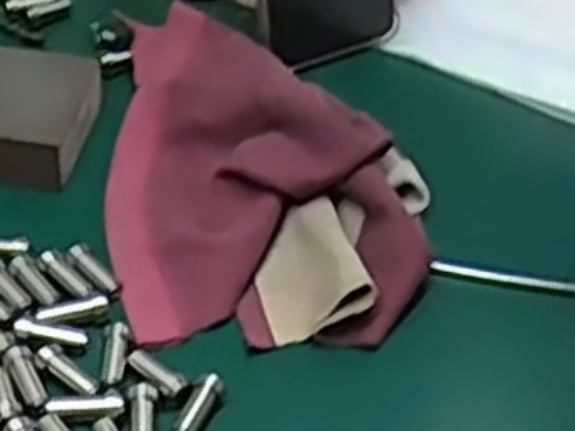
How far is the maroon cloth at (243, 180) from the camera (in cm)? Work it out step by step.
Opposite edges: (175, 1), (175, 343)
Physical span ~ 14.7 cm
Span in pixels = 343 - 1 = 342 px
Focal length ~ 1160 px
Depth = focal length * physical span / span in pixels = 1160 * 14.7 / 342 = 49.9 cm
